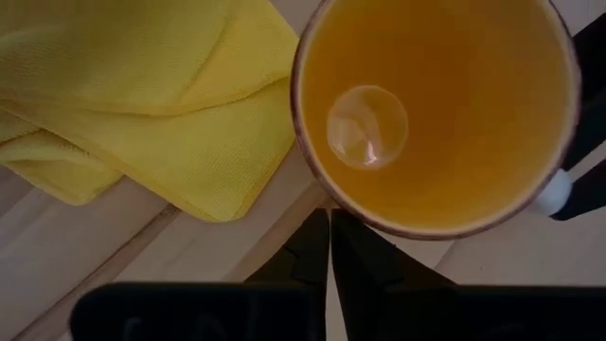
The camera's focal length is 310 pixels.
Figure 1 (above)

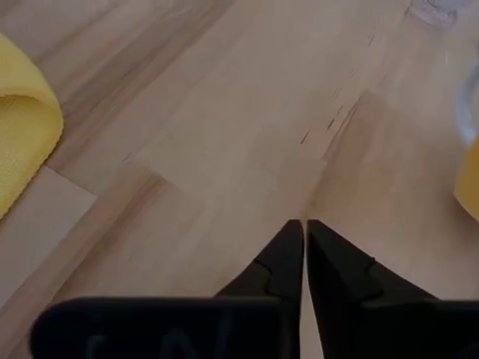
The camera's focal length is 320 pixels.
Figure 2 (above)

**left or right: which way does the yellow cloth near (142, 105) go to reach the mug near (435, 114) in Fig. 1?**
Right.

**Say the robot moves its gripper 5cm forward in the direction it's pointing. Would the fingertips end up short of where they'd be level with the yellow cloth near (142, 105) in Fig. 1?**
Yep.

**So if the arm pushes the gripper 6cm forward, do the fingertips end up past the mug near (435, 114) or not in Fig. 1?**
Yep.

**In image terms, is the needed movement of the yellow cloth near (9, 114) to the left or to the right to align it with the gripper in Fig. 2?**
Right.

